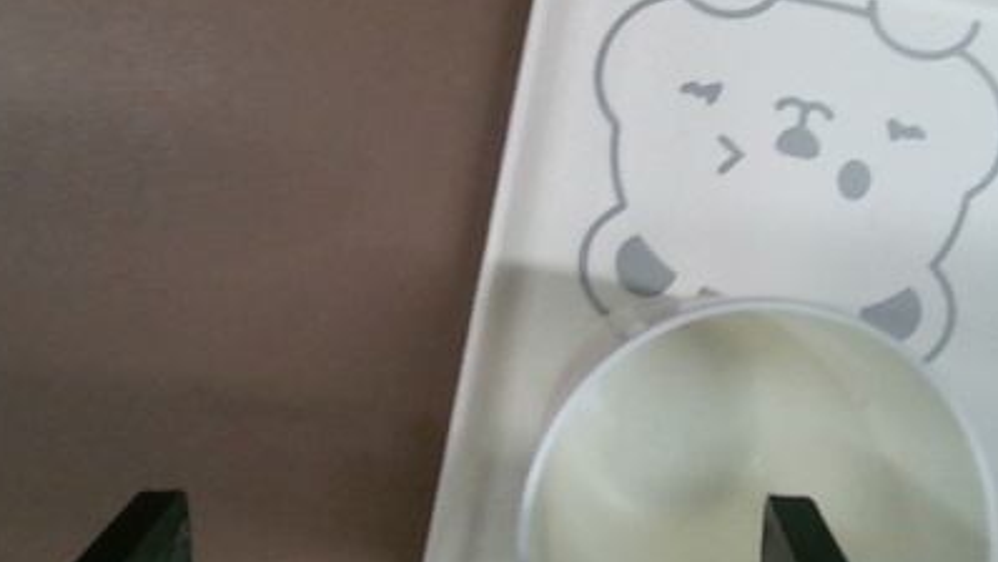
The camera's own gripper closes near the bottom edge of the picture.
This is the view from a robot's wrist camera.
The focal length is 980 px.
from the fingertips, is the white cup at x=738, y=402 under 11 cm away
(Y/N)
Y
